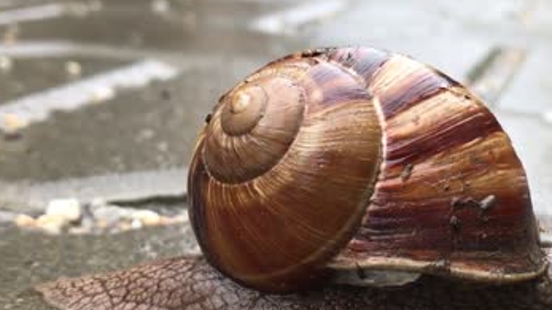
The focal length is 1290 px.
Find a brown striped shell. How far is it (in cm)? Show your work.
Position in the image: (357, 175)
Edges: (191, 159), (528, 194)
Apparent size = sqrt((528 - 191)^2 + (194 - 159)^2) = 339 px
True size ≈ 4.0 cm
Distance = focal length * true size / apparent size = 1290 * 4.0 / 339 = 15.2 cm
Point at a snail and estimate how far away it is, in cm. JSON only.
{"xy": [380, 239], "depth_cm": 15.0}
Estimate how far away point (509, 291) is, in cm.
15.5
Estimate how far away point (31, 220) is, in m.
0.178
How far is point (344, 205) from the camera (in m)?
0.150
